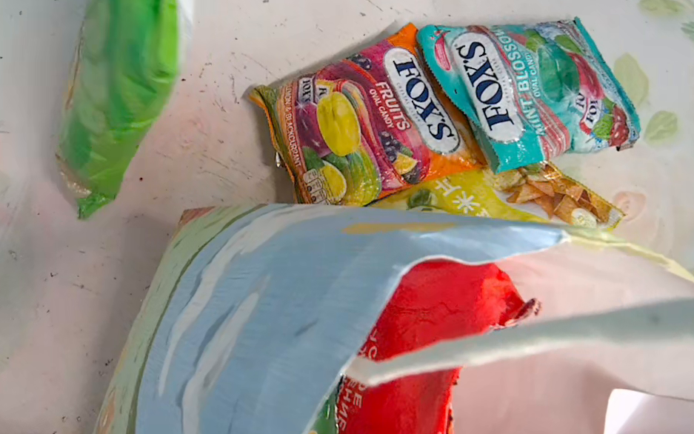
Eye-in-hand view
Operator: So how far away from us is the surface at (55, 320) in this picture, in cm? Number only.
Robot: 34.6
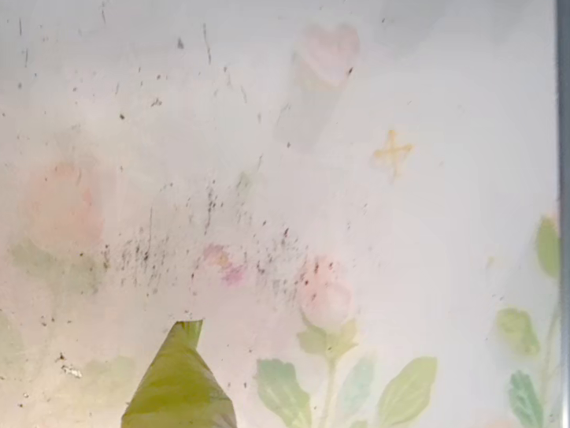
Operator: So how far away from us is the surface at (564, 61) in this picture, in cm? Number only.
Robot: 42.0
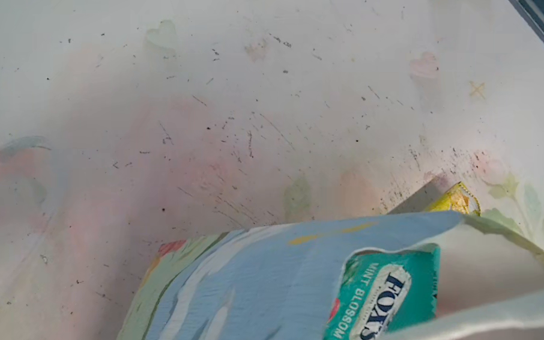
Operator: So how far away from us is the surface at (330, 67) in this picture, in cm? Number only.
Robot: 48.3
